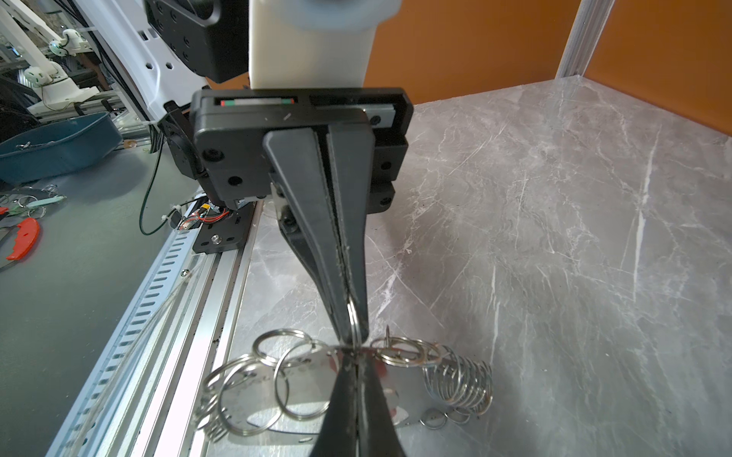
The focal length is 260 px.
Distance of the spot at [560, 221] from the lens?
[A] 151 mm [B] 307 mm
B
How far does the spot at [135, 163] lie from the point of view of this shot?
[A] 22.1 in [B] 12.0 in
A
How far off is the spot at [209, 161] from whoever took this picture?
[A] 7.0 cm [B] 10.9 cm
B
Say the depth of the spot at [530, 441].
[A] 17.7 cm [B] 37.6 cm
A
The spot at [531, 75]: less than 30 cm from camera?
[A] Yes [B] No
B
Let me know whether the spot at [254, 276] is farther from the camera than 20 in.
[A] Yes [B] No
B
